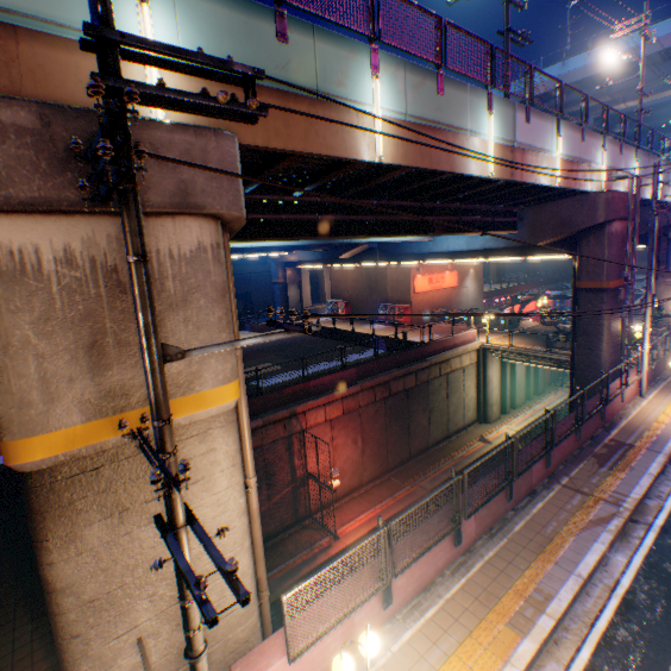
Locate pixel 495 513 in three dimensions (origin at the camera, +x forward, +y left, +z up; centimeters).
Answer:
(1011, -414, -458)

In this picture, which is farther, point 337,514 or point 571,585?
point 337,514

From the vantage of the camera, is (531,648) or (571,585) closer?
(531,648)

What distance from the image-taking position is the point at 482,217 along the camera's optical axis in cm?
1820

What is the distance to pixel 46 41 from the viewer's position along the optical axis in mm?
5066

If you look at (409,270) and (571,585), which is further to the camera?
(409,270)

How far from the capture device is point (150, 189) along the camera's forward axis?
5366 millimetres

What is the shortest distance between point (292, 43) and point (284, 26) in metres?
0.29

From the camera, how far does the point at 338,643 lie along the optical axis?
6936mm

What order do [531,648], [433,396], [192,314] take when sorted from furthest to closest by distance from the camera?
[433,396] → [531,648] → [192,314]

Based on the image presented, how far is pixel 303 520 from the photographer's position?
64.7ft

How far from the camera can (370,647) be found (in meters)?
5.16

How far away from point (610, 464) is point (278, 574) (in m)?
13.5

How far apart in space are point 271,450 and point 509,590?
11929mm

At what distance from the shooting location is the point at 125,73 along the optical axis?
18.6ft

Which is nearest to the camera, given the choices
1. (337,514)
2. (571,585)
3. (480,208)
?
(571,585)

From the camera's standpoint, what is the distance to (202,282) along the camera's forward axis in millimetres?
6087

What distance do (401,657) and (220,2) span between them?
12.0 m

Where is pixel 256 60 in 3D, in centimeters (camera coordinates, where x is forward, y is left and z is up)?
(688, 149, 516)

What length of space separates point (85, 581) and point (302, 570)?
13.2 metres

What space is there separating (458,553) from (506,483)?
2.14m

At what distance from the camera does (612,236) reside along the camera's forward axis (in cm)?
1775

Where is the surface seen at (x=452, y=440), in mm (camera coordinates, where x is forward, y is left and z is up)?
(26977, -8154, -7276)
